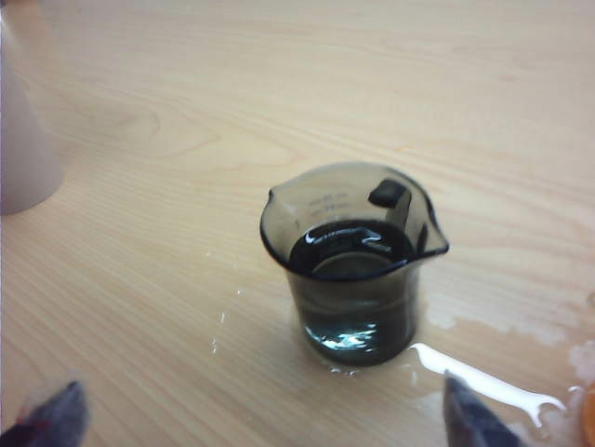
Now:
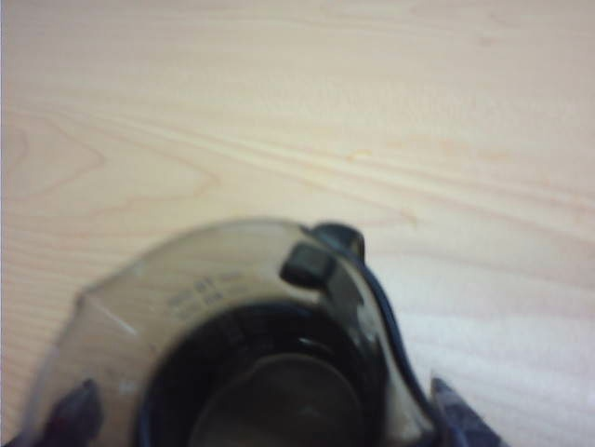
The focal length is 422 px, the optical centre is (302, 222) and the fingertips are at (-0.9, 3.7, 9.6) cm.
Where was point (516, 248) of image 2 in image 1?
[503, 211]
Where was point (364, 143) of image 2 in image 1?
[409, 141]
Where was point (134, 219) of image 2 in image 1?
[245, 176]
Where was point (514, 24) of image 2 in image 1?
[532, 67]
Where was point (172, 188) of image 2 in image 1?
[270, 159]
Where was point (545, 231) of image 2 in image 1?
[524, 203]
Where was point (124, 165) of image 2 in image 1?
[234, 141]
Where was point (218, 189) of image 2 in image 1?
[302, 162]
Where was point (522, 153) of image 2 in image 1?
[518, 155]
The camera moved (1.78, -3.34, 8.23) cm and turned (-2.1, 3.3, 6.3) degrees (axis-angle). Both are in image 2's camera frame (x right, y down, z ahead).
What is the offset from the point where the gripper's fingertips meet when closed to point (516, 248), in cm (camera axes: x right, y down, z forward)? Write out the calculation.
Match in image 1: (503, 211)
Lens distortion: small
Corrected for the turn = (503, 211) rotated by (2.1, -3.3, -6.3) degrees = (471, 176)
Shift in y = 176 - 248 = -72 px
Pixels from centre = 176 - 222 = -46 px
Depth = (focal length × move down - pixels from centre × move ahead) / shift = (422 × (-3.34) - (-46) × 8.23) / (-72) = (-1409.48 - (-378.58)) / (-72) = -1030.9 / (-72) = 14.3 cm
Right of the camera = (x - centre x) × depth / focal length = (516 - 302) × 14.3 / 422 = 7.3 cm
Down from the camera = (y - centre y) × depth / focal length = (248 - 222) × 14.3 / 422 = 0.9 cm
Offset = (right, down, depth) - fingertips = (7.3, 0.9, 14.3) - (-0.9, 3.7, 9.6) = (8.2, -2.8, 4.7) cm
Would closing now pinch that exact spot? no
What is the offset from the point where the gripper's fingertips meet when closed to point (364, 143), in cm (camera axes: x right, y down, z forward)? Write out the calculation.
Match in image 1: (409, 141)
Lens distortion: small
Corrected for the turn = (409, 141) rotated by (2.1, -3.3, -6.3) degrees = (374, 116)
Shift in y = 116 - 143 = -27 px
Pixels from centre = 116 - 222 = -106 px
Depth = (focal length × move down - pixels from centre × move ahead) / shift = (422 × (-3.34) - (-106) × 8.23) / (-27) = (-1409.48 - (-872.38)) / (-27) = -537.1 / (-27) = 19.9 cm
Right of the camera = (x - centre x) × depth / focal length = (364 - 302) × 19.9 / 422 = 2.9 cm
Down from the camera = (y - centre y) × depth / focal length = (143 - 222) × 19.9 / 422 = -3.7 cm
Offset = (right, down, depth) - fingertips = (2.9, -3.7, 19.9) - (-0.9, 3.7, 9.6) = (3.8, -7.4, 10.3) cm
Would closing now pinch that exact spot? no
